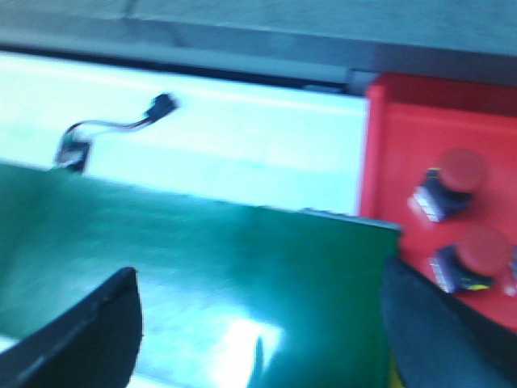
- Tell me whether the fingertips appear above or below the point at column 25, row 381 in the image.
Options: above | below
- above
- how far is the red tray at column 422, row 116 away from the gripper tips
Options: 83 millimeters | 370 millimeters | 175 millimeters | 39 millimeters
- 370 millimeters
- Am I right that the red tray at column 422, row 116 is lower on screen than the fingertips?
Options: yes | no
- no
